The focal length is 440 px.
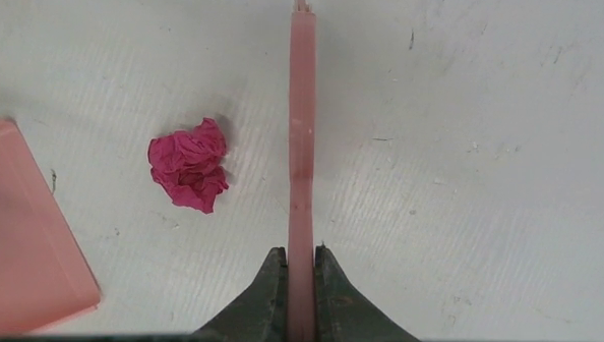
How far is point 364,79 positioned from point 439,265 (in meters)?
0.143

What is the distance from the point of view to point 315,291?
10.1cm

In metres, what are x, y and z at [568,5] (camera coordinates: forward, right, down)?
(0.295, 0.177, -0.109)

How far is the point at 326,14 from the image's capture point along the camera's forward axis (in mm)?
296

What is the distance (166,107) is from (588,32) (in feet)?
0.946

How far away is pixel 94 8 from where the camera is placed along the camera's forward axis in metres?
0.295

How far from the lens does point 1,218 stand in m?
0.310

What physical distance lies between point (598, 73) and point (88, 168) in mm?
356

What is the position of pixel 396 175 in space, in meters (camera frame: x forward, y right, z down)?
(0.308, 0.066, 0.004)

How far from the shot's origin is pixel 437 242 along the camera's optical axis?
1.027ft

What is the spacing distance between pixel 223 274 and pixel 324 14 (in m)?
0.192

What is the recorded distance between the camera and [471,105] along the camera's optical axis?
303 millimetres

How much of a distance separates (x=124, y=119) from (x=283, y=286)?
23.9 centimetres

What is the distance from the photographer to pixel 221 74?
30.0cm

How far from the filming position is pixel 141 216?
1.018 ft

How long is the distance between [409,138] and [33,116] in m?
0.258

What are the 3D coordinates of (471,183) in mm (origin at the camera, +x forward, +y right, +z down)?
(308, 120, 9)

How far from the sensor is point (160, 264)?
0.314 m
